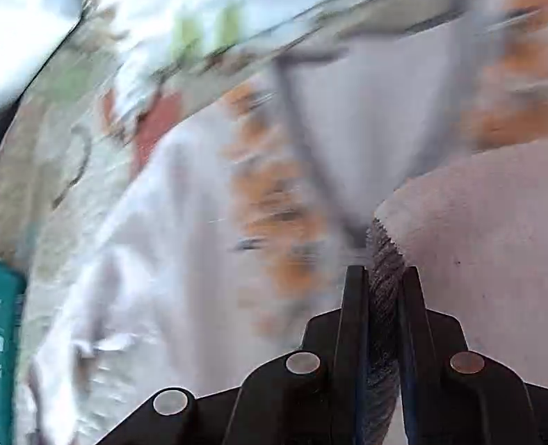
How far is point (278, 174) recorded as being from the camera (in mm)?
325

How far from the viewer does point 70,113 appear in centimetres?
62.9

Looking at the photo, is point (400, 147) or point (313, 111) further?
point (313, 111)

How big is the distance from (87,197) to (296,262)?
0.358 m

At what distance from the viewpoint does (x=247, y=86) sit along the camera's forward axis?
37.4 centimetres

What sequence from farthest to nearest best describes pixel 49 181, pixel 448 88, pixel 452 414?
pixel 49 181
pixel 448 88
pixel 452 414

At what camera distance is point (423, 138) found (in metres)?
0.244

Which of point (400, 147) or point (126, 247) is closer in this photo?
point (400, 147)

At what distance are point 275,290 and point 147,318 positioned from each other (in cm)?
15.9

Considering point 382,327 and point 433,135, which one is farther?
point 433,135

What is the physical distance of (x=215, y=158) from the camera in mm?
381

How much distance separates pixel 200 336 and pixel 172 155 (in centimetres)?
18.2

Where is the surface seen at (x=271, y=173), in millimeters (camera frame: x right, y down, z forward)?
(-2, -37, 330)

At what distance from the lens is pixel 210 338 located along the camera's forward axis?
1.077ft

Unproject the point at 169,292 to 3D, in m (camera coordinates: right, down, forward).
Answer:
(-0.096, 0.064, 0.380)

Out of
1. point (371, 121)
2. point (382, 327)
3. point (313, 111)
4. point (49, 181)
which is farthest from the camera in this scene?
point (49, 181)

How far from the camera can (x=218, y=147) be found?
0.381m

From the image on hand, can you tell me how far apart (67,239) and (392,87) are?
18.12 inches

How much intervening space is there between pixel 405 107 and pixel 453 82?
0.035 m

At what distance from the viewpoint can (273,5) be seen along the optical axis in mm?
315

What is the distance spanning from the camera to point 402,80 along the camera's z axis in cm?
26.9

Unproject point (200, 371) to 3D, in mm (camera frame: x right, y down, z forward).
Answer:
(-62, 117, 324)

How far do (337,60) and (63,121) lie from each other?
509 millimetres
